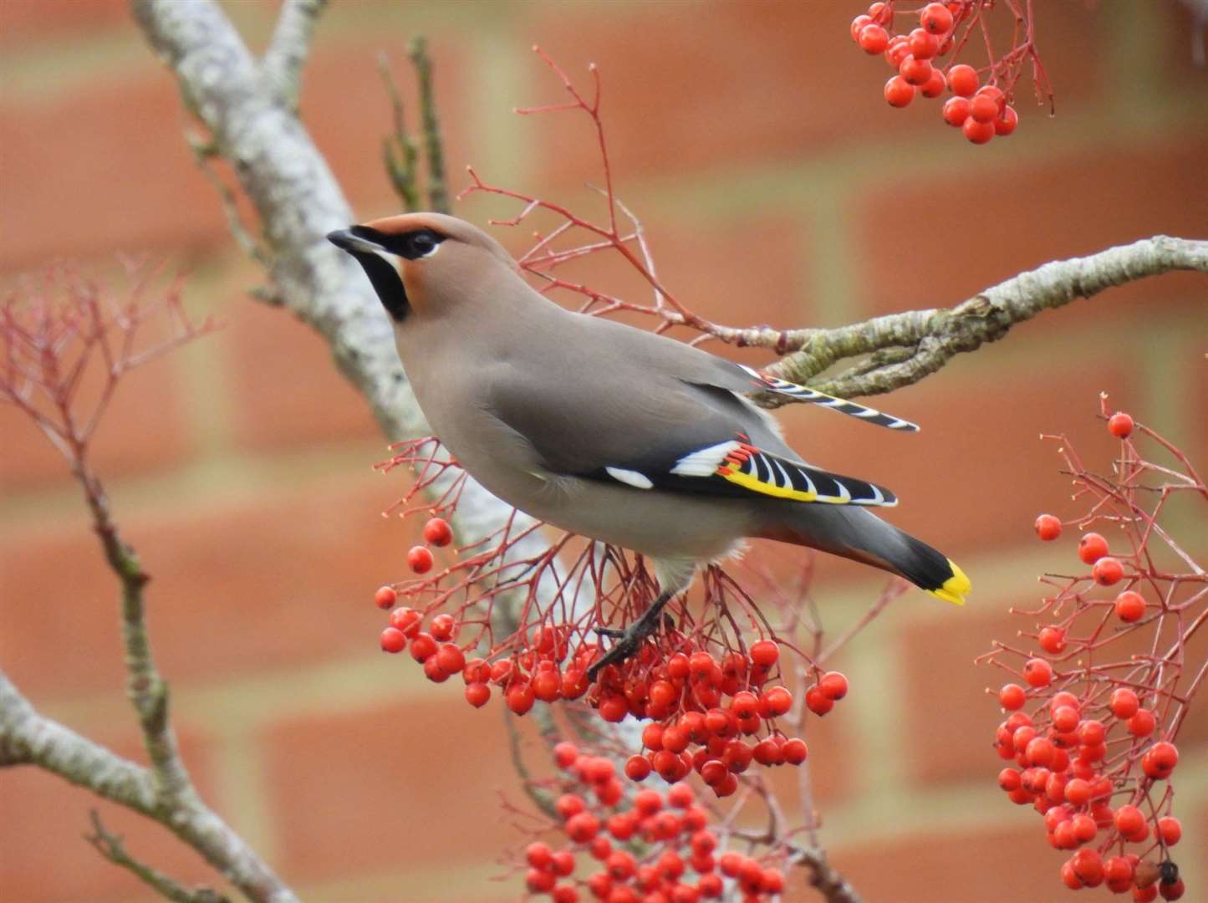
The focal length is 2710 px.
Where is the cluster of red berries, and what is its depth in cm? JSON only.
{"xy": [639, 688], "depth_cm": 66.0}
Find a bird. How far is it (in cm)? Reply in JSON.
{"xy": [613, 420], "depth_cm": 71.1}
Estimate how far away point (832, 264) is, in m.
1.02
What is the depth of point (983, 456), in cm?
102.7
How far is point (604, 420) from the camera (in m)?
0.71
